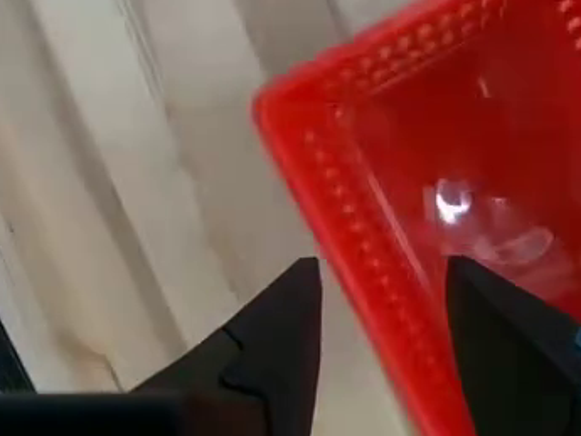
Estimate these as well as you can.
At what distance from the camera does pixel (169, 357) appear in cm?
Answer: 28.5 cm
At what distance from the camera does pixel (86, 226) appear in cm?
Answer: 27.6 cm
At what distance from the camera does pixel (578, 157) appear in cm?
Answer: 20.6 cm
At what distance from the camera does pixel (506, 386) appear in cm?
Answer: 7.7 cm
At what distance from the camera does pixel (130, 167) appear in cm?
Answer: 26.2 cm
At what distance from the camera does pixel (245, 66) appear in cm?
Answer: 23.7 cm
Estimate the distance that separates pixel (506, 386) and pixel (578, 157). (in cm)
Answer: 16.0 cm
Work out how far pixel (138, 165) is from the camera's viewpoint. (in cm)
Answer: 26.1 cm
